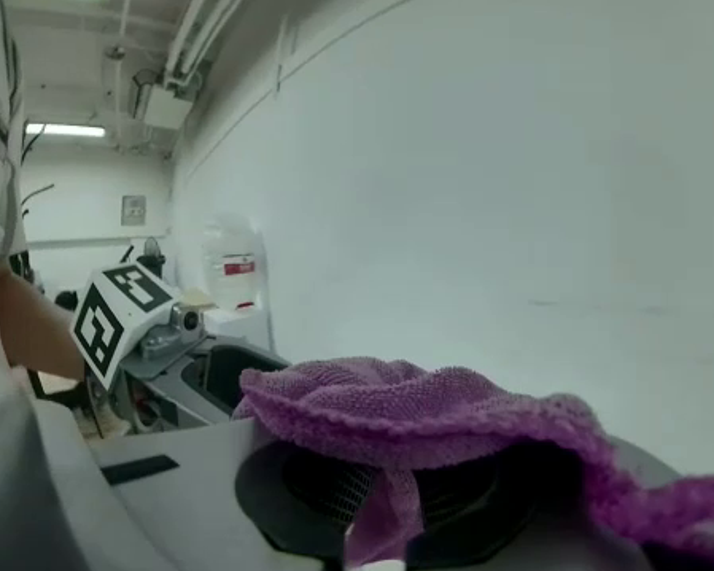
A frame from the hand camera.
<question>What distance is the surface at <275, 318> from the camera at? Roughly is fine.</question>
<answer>The depth of the surface at <275, 318> is 1311mm.</answer>
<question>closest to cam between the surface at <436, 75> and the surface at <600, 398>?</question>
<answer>Comparing how far the surface at <436, 75> and the surface at <600, 398> are from the camera, the nearer is the surface at <600, 398>.</answer>
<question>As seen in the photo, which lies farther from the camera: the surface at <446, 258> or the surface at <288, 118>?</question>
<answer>Comparing the surface at <288, 118> and the surface at <446, 258>, the more distant object is the surface at <288, 118>.</answer>
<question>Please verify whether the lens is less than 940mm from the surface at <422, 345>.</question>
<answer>Yes</answer>
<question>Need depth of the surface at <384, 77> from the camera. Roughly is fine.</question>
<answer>The camera's distance to the surface at <384, 77> comes out to 665mm.</answer>
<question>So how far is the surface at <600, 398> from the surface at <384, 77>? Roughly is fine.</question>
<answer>The 3D distance between the surface at <600, 398> and the surface at <384, 77> comes to 1161mm.</answer>
